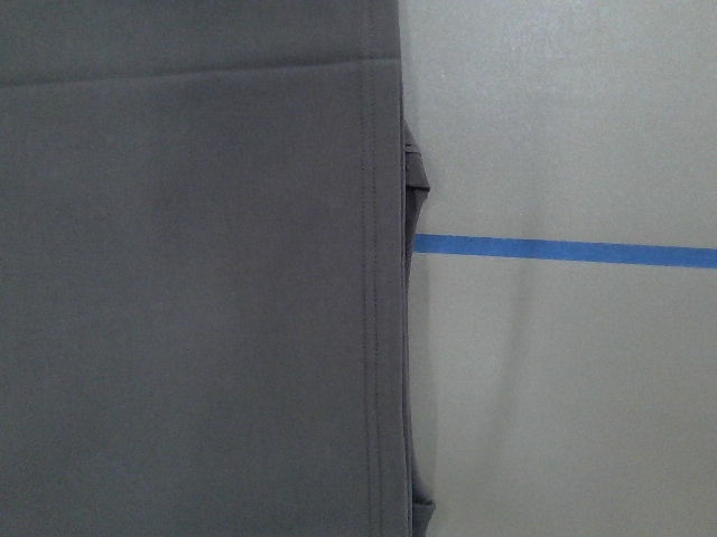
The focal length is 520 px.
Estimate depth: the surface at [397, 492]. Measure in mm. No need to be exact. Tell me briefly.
About 272mm.
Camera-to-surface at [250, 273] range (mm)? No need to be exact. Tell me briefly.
The depth is 281mm.
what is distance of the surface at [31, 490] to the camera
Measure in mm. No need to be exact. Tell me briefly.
Somewhere near 293mm.
